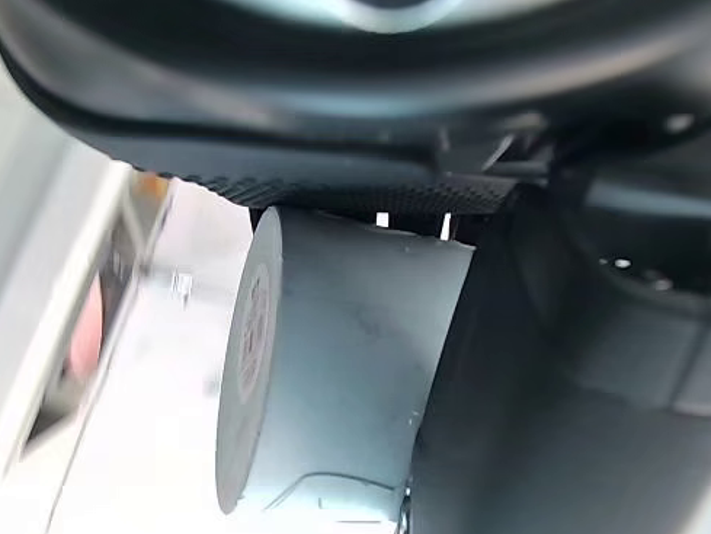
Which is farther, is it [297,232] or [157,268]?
[157,268]

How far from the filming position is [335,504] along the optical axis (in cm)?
7.5

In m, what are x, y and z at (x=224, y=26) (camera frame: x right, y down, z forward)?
(-0.014, -0.025, 0.048)

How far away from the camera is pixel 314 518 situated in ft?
0.249

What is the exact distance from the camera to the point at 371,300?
0.082 m

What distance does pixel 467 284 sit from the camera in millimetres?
63

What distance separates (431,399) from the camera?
0.231 feet

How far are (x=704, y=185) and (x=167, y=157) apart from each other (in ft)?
0.219

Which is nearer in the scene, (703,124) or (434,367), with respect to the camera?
(703,124)

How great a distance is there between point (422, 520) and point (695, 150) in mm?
63

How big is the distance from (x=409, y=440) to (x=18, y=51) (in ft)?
0.251

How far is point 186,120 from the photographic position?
54 millimetres

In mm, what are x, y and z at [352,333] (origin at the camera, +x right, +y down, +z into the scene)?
(-1, 12, 79)

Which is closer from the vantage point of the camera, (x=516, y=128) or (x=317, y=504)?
(x=516, y=128)

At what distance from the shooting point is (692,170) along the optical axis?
0.048 m

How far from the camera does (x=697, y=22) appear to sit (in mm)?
40

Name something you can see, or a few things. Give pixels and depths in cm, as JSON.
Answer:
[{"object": "cup", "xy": [342, 365], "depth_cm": 7.7}]

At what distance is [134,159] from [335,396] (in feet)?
0.160
